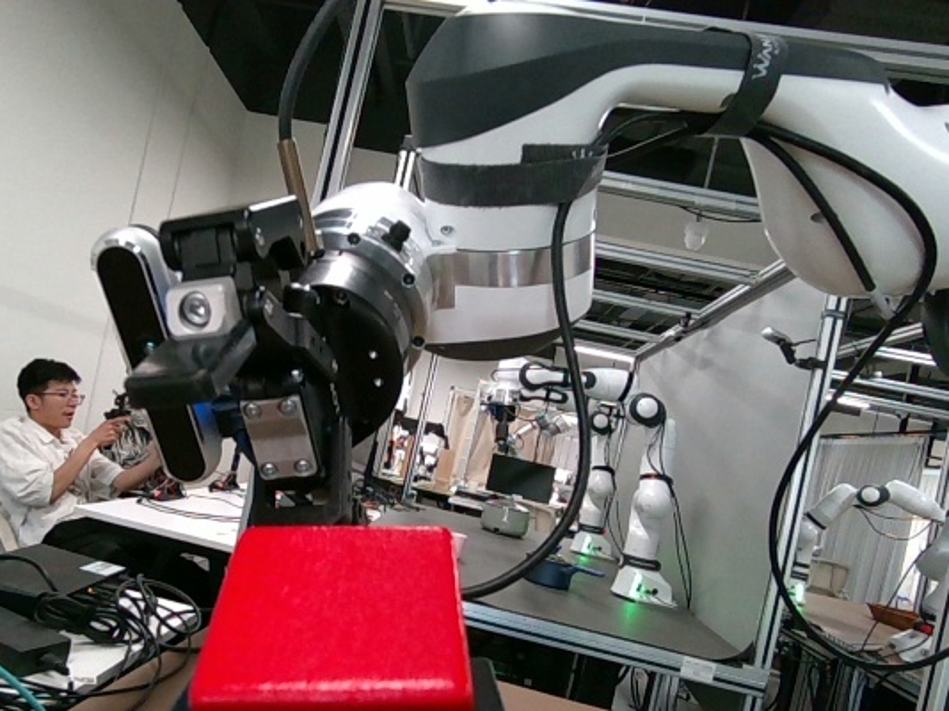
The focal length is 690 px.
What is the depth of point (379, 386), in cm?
33.3
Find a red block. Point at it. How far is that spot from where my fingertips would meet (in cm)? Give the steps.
Where the fingertips would meet: pixel (342, 694), depth ≈ 16.4 cm
Red block: pixel (331, 688), depth ≈ 11.2 cm
Forward = object depth − fingertip depth = 11.2 − 16.4 = -5.2 cm
Right of the fingertips ≈ 0.1 cm
Down from the fingertips ≈ -2.1 cm
Total distance = √(forward² + right² + down²) = √((-5.2)² + 0.1² + (-2.1)²) = 5.6 cm
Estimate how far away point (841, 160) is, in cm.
34.5
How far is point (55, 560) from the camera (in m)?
1.15
